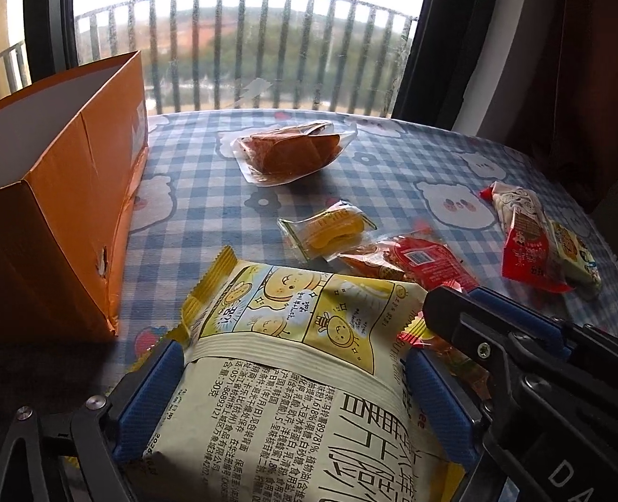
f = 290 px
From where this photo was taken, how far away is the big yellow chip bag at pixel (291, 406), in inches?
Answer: 3.0 in
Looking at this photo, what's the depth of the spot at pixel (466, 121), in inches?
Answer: 21.1 in
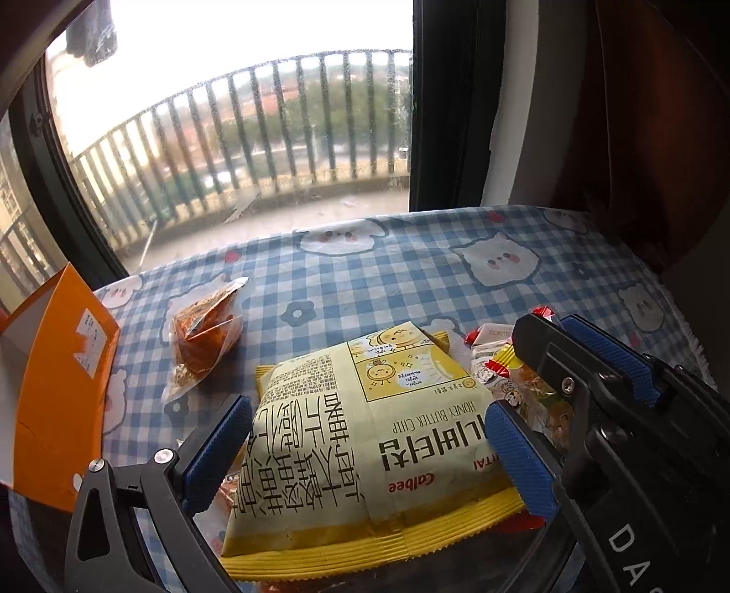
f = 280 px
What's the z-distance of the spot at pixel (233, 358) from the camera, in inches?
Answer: 9.0 in
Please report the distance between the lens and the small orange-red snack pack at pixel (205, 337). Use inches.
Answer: 7.5 in
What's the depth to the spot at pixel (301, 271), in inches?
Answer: 11.4 in
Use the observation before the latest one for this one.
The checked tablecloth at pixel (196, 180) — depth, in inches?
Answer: 9.8 in
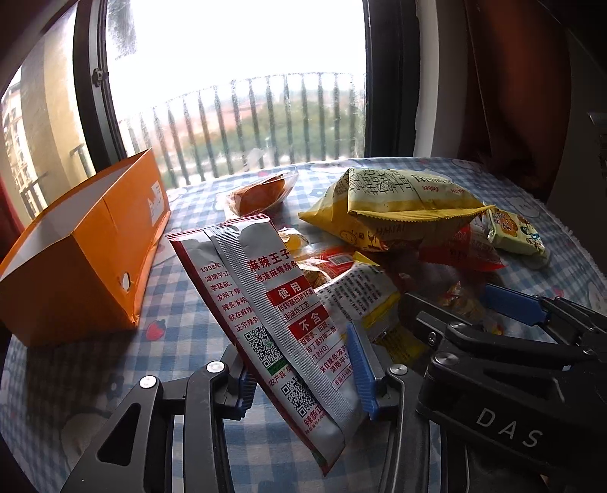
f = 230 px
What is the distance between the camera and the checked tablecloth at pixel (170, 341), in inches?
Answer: 6.7 in
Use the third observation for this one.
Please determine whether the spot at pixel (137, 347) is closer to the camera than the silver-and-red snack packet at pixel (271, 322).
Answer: No
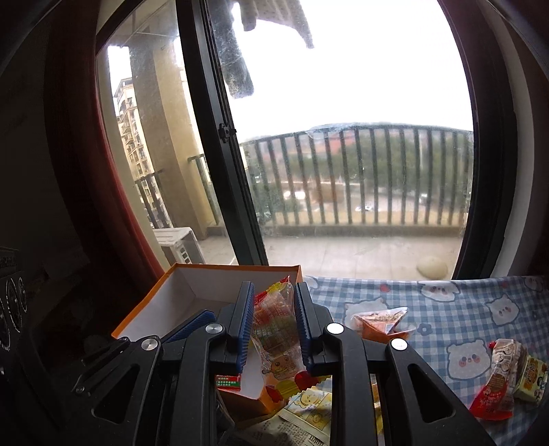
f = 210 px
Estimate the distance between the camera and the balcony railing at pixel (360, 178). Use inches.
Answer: 21.3 in
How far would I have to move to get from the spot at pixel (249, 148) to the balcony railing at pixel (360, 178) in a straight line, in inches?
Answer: 13.5 in
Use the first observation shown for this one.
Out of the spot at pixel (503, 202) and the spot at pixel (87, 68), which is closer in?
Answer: The spot at pixel (87, 68)
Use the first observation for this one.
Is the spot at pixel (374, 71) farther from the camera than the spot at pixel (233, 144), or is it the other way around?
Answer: The spot at pixel (374, 71)
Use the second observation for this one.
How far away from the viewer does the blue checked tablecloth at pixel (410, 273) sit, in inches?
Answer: 11.0 in
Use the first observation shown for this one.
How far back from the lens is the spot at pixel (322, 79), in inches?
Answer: 21.7 in
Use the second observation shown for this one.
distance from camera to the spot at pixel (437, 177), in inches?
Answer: 18.7 in
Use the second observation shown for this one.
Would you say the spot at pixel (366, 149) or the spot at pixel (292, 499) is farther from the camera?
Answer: The spot at pixel (366, 149)
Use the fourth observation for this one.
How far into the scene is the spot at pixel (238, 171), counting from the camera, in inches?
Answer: 25.1 in
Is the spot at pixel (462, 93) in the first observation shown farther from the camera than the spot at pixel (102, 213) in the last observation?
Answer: No
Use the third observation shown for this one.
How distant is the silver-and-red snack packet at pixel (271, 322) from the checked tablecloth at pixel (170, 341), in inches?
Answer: 5.3 in
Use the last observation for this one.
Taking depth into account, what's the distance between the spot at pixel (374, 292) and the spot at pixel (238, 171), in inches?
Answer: 20.3 in
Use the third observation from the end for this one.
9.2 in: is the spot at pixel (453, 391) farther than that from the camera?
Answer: No
